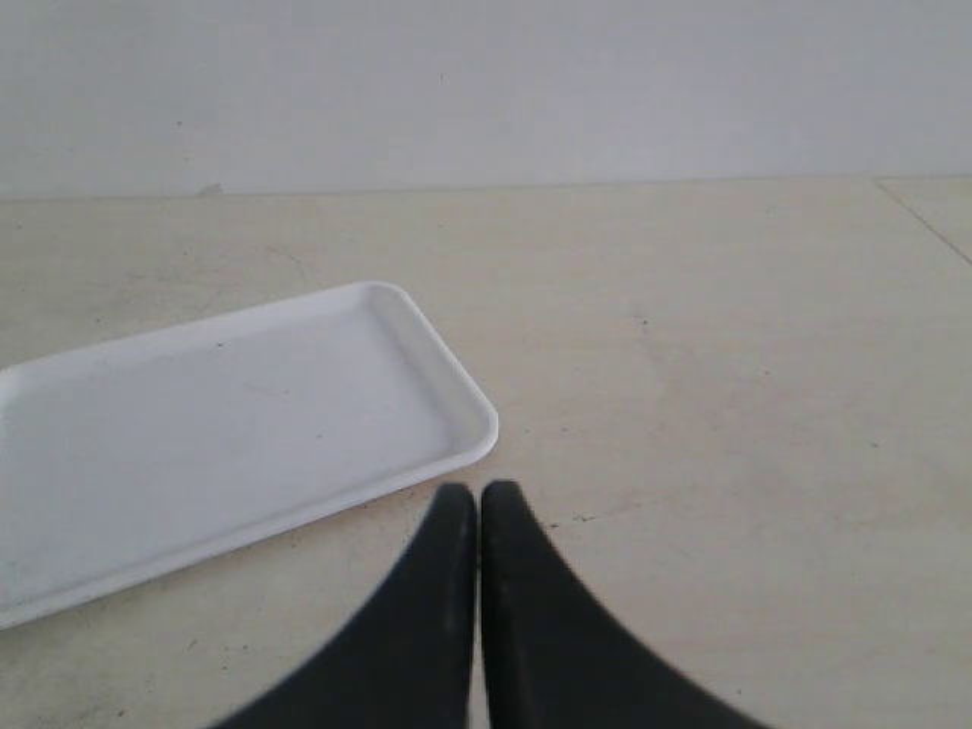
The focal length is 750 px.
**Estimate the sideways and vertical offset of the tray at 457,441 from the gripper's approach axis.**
1.0cm left / 12.1cm down

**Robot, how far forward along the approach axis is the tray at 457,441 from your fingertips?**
roughly 25.0cm

